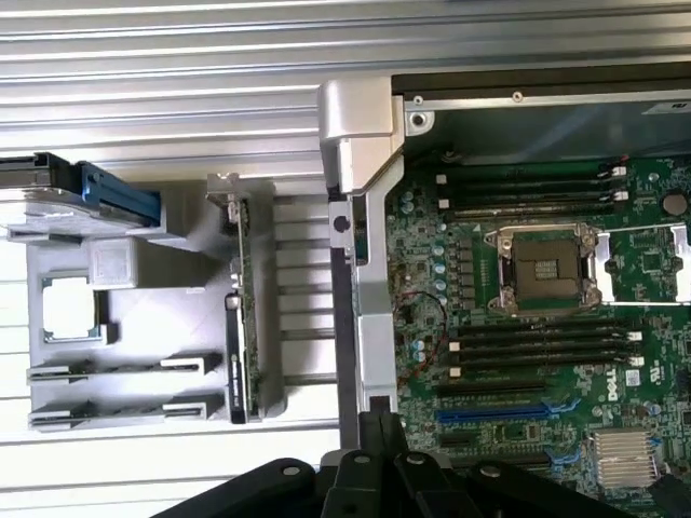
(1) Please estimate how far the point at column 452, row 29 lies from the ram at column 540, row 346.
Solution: 0.292 metres
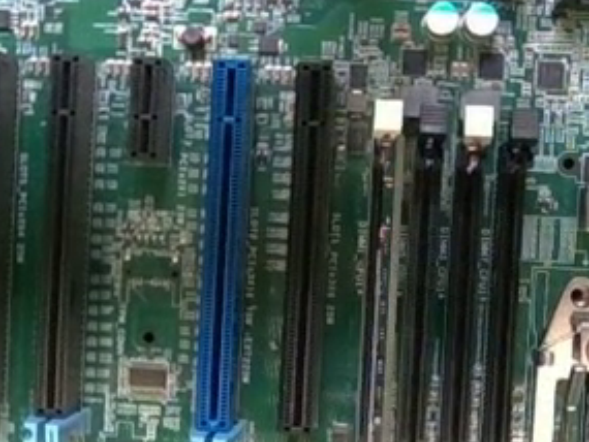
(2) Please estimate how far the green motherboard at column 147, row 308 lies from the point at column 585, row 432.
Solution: 0.114 metres
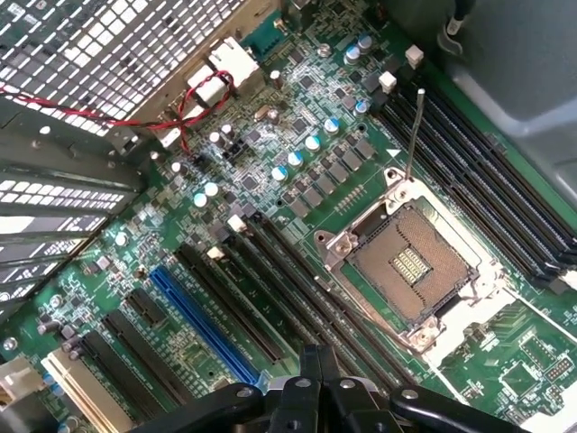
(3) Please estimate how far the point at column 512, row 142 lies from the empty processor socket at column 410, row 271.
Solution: 0.096 metres
